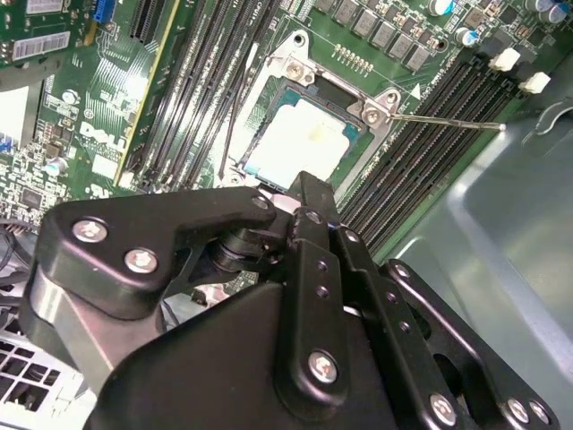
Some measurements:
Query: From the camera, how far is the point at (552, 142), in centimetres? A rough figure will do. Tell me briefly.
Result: Measured from the camera, the point at (552, 142) is 16 cm away.
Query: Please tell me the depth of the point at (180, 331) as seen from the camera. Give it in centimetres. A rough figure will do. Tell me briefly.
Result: From where the picture was taken, the point at (180, 331) is about 7 cm away.
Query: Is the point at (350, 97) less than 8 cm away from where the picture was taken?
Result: no
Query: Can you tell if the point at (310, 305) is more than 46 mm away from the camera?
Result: yes
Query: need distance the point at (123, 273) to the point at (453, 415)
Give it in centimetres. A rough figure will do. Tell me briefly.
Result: Between the point at (123, 273) and the point at (453, 415), the distance is 7 cm.
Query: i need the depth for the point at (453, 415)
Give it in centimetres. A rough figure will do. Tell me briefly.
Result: Looking through the camera, the point at (453, 415) is about 7 cm away.
